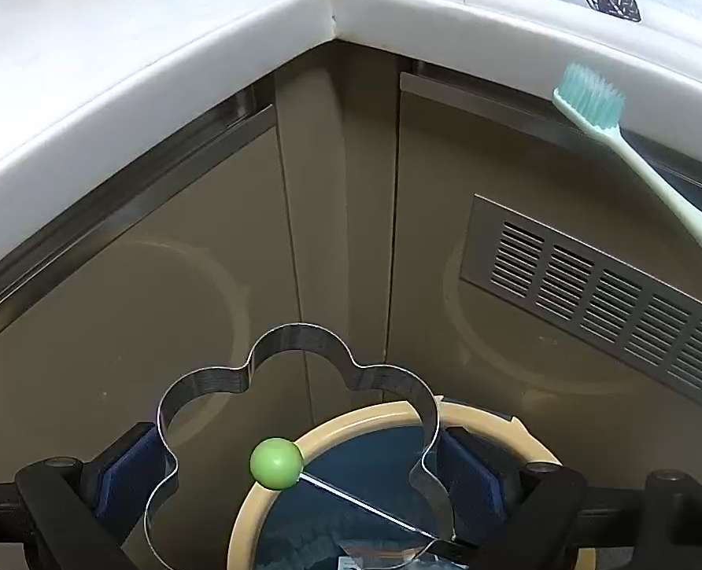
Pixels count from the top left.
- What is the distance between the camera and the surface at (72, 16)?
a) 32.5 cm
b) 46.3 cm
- a)
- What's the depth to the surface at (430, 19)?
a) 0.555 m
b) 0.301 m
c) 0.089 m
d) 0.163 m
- b)
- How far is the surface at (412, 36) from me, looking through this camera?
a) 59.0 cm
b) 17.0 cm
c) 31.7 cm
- c)
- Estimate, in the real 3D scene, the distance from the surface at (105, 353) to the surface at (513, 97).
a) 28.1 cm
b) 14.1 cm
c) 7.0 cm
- a)
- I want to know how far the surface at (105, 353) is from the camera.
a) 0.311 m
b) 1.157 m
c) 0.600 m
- a)
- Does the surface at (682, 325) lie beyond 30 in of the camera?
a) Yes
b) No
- b)
